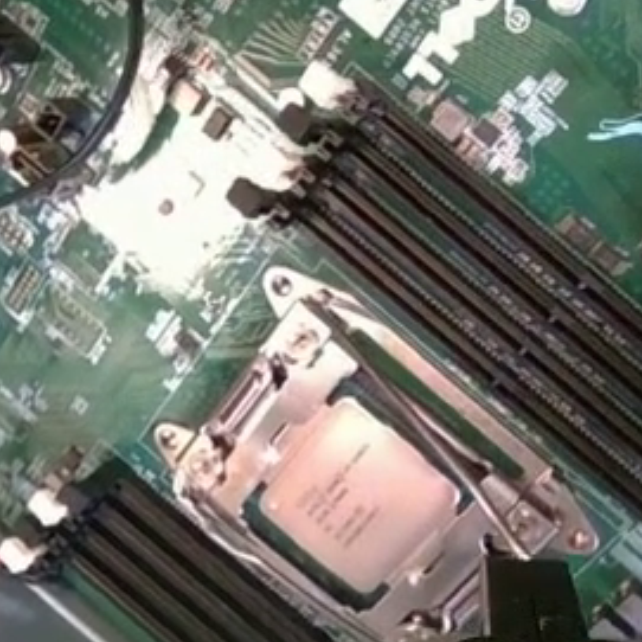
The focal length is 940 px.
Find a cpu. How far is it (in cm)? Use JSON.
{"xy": [344, 493], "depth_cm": 23.2}
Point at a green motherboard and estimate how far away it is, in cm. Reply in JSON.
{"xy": [479, 8], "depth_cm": 19.8}
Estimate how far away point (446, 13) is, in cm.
20.0
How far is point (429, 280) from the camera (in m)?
0.213
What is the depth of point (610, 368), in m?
0.210
